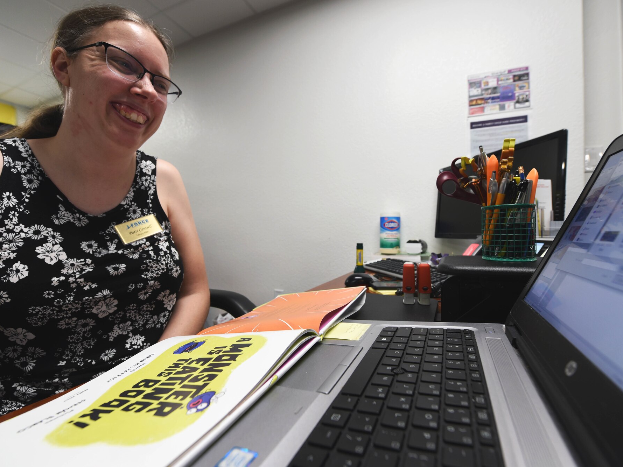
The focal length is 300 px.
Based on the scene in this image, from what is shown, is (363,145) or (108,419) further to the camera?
(363,145)

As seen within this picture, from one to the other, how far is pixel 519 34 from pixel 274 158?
4.44 ft

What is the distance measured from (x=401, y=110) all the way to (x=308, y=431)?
1574 mm

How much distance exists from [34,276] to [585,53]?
1.95 meters

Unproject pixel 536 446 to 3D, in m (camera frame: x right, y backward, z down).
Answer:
(0.15, -0.20, 0.14)

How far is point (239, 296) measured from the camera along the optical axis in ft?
3.19

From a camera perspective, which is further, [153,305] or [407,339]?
[153,305]

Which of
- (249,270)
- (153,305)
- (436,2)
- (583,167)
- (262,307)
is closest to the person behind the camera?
(262,307)

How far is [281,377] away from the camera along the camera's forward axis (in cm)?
32

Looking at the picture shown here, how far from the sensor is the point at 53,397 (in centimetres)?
52

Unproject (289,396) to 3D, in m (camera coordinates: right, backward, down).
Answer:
(-0.02, -0.28, 0.15)

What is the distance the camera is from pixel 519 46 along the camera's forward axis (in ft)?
4.18

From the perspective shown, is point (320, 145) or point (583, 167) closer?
point (583, 167)

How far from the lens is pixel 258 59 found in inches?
77.2

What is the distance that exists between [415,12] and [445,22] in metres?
0.16

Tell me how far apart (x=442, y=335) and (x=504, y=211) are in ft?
0.96

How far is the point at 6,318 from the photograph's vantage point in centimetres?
64

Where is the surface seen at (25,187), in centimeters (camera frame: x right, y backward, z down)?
(-64, -71, -10)

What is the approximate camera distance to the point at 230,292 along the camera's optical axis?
99cm

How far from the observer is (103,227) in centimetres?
77

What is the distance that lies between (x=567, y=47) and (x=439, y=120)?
20.6 inches

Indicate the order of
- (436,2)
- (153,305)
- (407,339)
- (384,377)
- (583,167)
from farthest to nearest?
(436,2) → (583,167) → (153,305) → (407,339) → (384,377)

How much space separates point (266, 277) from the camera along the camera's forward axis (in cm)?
203
